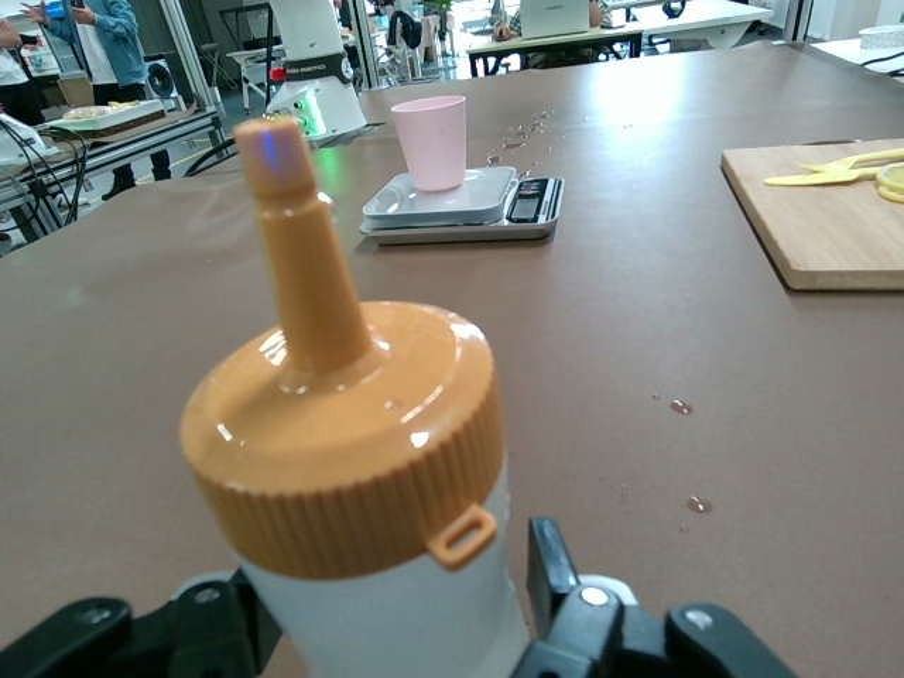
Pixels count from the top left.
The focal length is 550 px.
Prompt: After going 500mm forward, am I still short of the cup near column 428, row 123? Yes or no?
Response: No

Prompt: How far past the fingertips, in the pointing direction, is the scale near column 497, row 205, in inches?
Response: The scale near column 497, row 205: 14.8in.

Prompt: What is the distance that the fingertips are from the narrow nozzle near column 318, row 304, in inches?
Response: 4.2in in a straight line.

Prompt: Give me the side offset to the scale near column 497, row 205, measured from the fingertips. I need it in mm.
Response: About 55mm to the right.

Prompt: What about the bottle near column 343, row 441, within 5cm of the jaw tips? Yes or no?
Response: No

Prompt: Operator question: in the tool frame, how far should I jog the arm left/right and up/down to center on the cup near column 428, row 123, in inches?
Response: It's 0.4in to the left and 8.9in up.

